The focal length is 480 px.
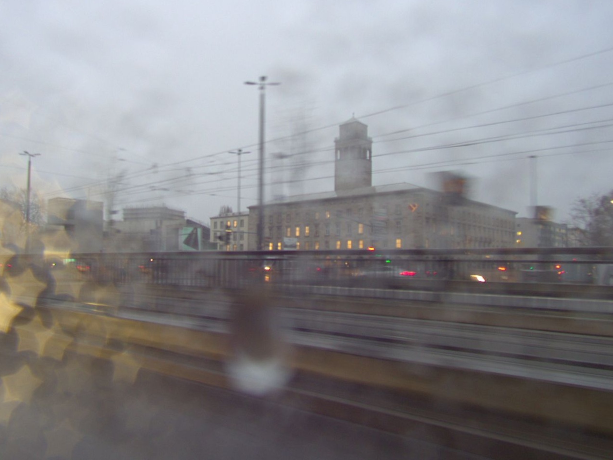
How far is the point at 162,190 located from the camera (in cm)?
2905

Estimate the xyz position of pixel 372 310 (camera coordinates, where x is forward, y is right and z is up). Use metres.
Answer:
(11.15, 1.44, -1.77)

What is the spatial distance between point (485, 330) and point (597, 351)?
68.7 inches

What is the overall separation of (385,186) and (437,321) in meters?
38.4

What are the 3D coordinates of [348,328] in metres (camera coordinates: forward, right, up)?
(11.37, 0.94, -2.23)

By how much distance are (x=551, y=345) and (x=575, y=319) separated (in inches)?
23.0

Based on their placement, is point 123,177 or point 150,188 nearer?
point 123,177

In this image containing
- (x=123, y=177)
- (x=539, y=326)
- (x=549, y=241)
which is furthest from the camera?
(x=549, y=241)

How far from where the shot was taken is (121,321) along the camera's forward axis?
16702 millimetres

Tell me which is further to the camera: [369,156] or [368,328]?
[369,156]

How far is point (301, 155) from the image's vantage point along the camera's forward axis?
47.0 feet

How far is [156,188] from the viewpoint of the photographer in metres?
28.5

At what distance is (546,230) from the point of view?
23896mm

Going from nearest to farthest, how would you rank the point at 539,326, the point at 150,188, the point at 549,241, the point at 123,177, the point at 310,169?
the point at 539,326 → the point at 310,169 → the point at 123,177 → the point at 549,241 → the point at 150,188

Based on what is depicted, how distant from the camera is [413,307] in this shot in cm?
1048

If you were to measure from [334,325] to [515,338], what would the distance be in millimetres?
3862

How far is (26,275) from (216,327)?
577cm

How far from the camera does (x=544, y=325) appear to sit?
9.32m

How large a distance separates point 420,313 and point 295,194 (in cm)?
528

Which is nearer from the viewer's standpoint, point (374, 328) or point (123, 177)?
point (374, 328)

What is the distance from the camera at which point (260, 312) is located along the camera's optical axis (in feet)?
42.6

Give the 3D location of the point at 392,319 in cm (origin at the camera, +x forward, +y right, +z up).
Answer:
(1084, 184, -189)

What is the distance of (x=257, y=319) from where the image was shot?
13.0m
